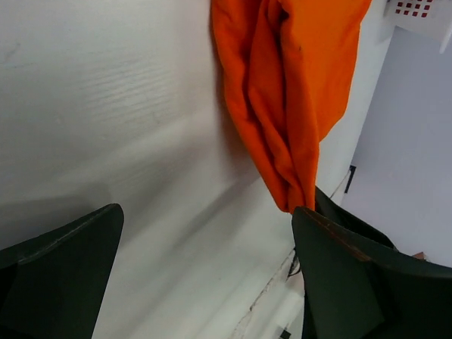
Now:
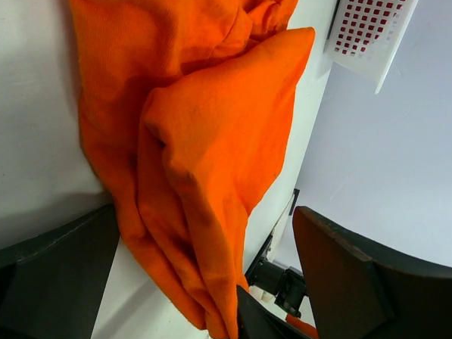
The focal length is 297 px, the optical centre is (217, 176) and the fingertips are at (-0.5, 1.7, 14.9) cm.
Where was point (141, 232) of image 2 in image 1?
[246, 115]
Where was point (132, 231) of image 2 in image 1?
[240, 113]
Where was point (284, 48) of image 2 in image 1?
out of view
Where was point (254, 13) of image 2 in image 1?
out of view
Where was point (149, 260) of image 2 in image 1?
[251, 139]
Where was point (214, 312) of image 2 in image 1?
[297, 187]
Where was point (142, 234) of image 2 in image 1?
[247, 117]
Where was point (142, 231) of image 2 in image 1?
[247, 114]
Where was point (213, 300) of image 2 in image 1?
[298, 176]
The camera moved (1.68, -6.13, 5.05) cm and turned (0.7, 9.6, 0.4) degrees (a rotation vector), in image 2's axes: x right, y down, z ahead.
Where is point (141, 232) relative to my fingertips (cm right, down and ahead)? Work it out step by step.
In image 1: (246, 115)
Lens distortion: small
Corrected for the turn = (246, 115) rotated by (-0.7, -9.6, -0.4) degrees = (196, 119)
Parallax in y = 119 - 232 = -113 px
Pixels from centre = 119 - 176 = -57 px
Depth = (focal length × move down - pixels from centre × move ahead) / parallax = (297 × (-6.13) - (-57) × 5.05) / (-113) = (-1820.61 - (-287.85)) / (-113) = -1532.76 / (-113) = 13.6 cm
Right of the camera = (x - centre x) × depth / focal length = (141 - 217) × 13.6 / 297 = -3.5 cm
Down from the camera = (y - centre y) × depth / focal length = (232 - 176) × 13.6 / 297 = 2.6 cm
From the fingertips = (right, down, depth) - fingertips = (-3.5, 2.6, 13.6) - (-0.5, 1.7, 14.9) = (-3.0, 0.9, -1.3) cm
Between the fingers? maybe
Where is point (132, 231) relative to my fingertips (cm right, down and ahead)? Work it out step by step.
In image 1: (240, 113)
Lens distortion: small
Corrected for the turn = (240, 113) rotated by (-0.7, -9.6, -0.4) degrees = (190, 117)
Parallax in y = 117 - 231 = -114 px
Pixels from centre = 117 - 176 = -59 px
Depth = (focal length × move down - pixels from centre × move ahead) / parallax = (297 × (-6.13) - (-59) × 5.05) / (-114) = (-1820.61 - (-297.95)) / (-114) = -1522.66 / (-114) = 13.4 cm
Right of the camera = (x - centre x) × depth / focal length = (132 - 217) × 13.4 / 297 = -3.8 cm
Down from the camera = (y - centre y) × depth / focal length = (231 - 176) × 13.4 / 297 = 2.5 cm
From the fingertips = (right, down, depth) - fingertips = (-3.8, 2.5, 13.4) - (-0.5, 1.7, 14.9) = (-3.3, 0.8, -1.5) cm
Between the fingers? maybe
